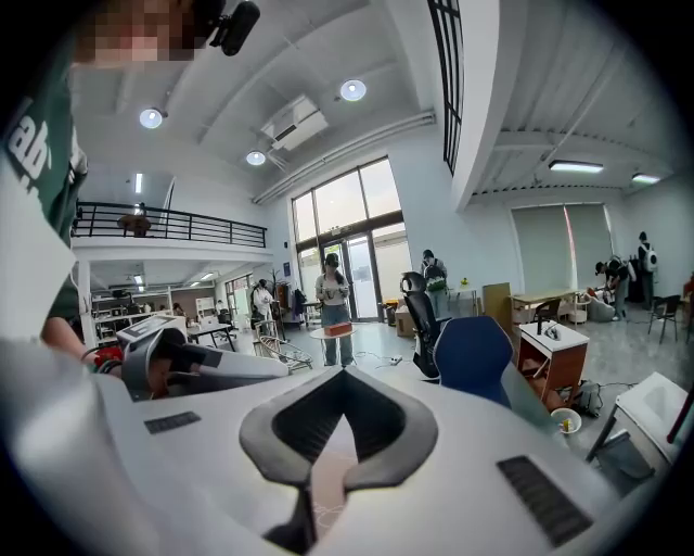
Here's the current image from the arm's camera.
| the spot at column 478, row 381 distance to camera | 67.4 centimetres |
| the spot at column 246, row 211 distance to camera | 469.3 centimetres |
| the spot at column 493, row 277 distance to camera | 260.3 centimetres |
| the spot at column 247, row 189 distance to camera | 469.7 centimetres |
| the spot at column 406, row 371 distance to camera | 168.6 centimetres |
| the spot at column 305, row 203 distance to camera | 496.6 centimetres |
